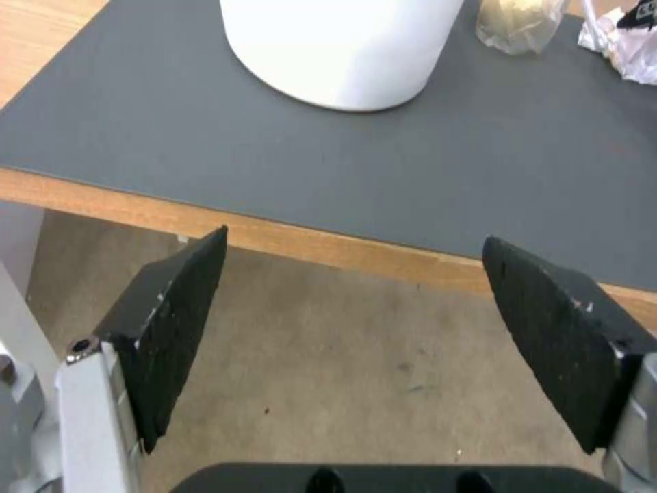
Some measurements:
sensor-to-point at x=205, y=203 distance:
18.9 cm
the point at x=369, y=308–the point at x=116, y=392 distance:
100.7 cm
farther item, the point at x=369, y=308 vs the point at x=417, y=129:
the point at x=369, y=308
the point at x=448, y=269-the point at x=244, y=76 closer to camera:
the point at x=448, y=269
